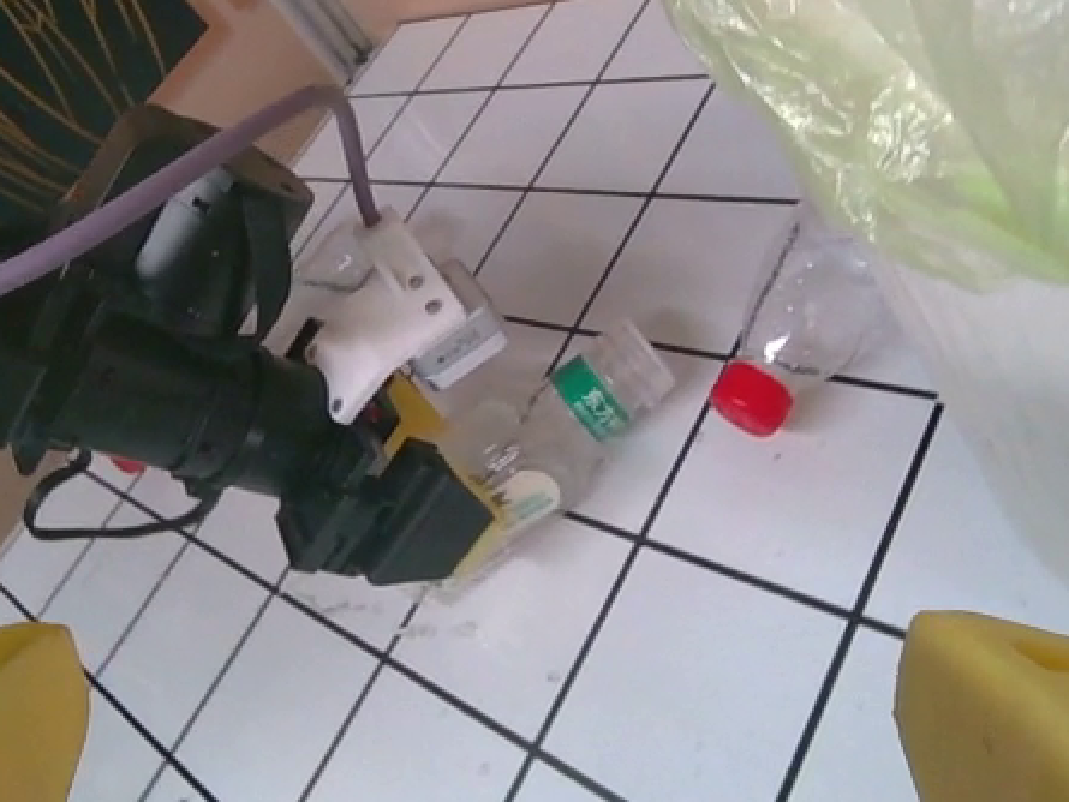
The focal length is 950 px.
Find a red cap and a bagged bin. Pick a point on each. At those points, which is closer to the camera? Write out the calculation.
Red cap: pixel (750, 397), depth: about 38.9 cm
Bagged bin: pixel (950, 44), depth: about 11.8 cm
Comparison: 11.8 < 38.9
Closer: bagged bin
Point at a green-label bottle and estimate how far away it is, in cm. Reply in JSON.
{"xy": [594, 399], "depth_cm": 44.3}
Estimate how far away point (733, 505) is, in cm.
41.1
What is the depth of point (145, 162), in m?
0.297
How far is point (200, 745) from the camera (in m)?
0.494
